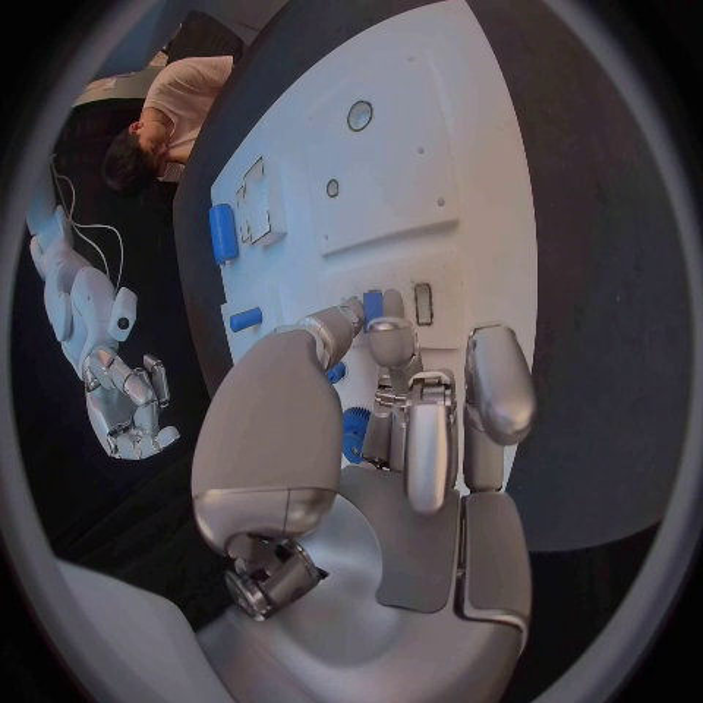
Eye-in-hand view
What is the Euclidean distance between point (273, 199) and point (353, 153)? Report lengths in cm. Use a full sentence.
Point (273, 199) and point (353, 153) are 9.4 cm apart.
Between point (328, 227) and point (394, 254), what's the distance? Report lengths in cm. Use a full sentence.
Point (328, 227) and point (394, 254) are 5.9 cm apart.
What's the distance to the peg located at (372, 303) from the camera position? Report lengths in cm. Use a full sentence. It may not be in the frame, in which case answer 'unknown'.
Seen from the camera, the peg located at (372, 303) lies at a depth of 15.0 cm.
